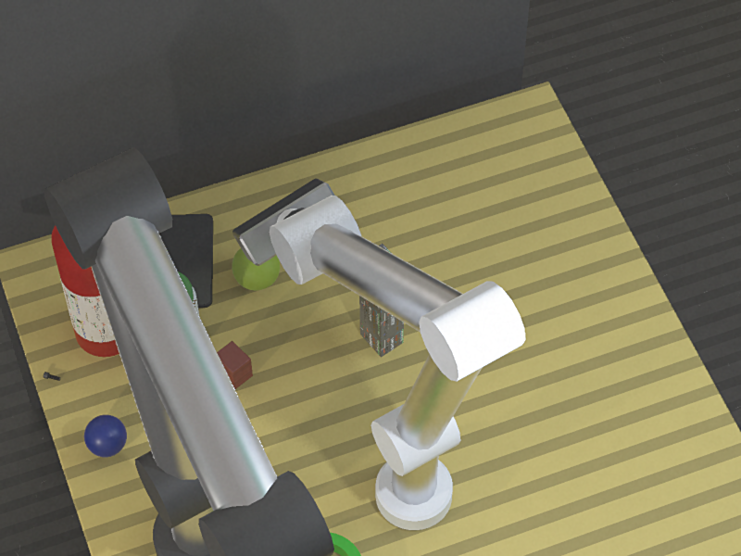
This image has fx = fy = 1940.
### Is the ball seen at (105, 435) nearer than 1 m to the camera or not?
no

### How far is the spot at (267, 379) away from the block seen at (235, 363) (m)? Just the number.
0.06

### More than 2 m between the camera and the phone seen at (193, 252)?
yes

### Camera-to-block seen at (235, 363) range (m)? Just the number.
2.62

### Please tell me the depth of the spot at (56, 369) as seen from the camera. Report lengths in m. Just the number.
2.67

